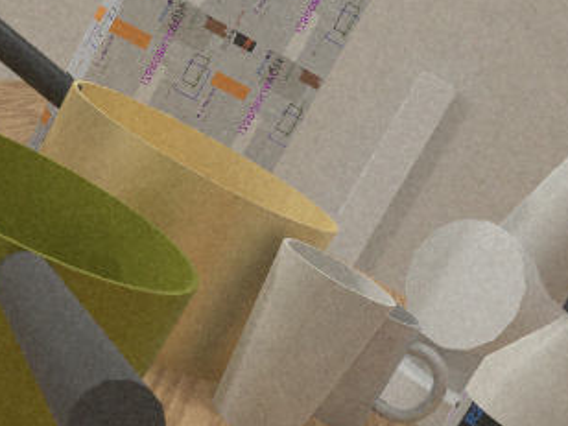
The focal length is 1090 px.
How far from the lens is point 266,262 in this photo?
65.3 centimetres

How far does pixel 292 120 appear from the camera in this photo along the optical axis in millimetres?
928

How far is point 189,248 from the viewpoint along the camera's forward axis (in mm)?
630

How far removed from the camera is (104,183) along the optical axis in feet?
2.074

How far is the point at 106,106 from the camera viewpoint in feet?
2.514

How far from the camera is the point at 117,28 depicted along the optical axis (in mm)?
844

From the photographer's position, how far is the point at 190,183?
0.621m

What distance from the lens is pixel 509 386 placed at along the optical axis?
0.497 metres

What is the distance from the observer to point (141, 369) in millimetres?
451

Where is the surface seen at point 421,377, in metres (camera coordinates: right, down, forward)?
(0.104, 0.125, 0.838)
